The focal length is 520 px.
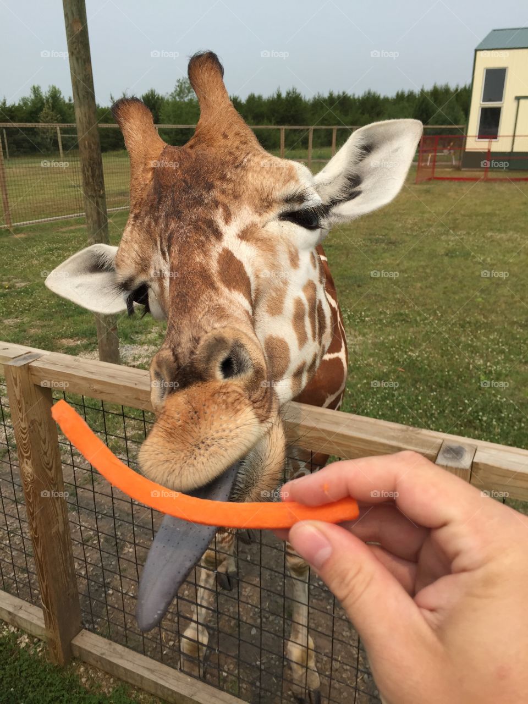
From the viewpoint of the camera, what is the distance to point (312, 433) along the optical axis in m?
2.07

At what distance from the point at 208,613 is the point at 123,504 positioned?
1.45 m

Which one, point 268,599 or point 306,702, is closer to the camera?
point 306,702

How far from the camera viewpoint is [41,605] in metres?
3.70

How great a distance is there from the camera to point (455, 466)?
1.77 m

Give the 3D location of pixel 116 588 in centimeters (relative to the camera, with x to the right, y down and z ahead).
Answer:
(-110, 177, 388)

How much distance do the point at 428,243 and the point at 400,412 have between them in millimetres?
9172

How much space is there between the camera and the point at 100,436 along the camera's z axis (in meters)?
5.62

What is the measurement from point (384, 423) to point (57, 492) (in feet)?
6.71

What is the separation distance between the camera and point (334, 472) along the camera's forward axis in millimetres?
1309

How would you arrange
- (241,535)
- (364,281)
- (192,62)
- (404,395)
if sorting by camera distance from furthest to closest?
1. (364,281)
2. (404,395)
3. (241,535)
4. (192,62)

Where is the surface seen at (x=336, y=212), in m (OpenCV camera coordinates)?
(0.36, -0.69, 2.58)

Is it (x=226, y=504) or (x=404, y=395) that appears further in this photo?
(x=404, y=395)

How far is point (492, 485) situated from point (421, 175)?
2815 centimetres

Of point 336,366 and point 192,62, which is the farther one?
point 336,366

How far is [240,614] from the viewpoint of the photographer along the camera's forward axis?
12.4 feet

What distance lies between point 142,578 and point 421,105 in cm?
5155

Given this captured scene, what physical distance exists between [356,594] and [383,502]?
31 centimetres

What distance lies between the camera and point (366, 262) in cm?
1247

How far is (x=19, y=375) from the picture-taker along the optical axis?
271 centimetres

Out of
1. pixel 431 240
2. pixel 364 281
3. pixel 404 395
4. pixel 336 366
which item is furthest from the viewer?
pixel 431 240

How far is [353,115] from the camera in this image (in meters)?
37.5

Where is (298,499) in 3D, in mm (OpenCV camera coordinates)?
(89, 375, 1318)
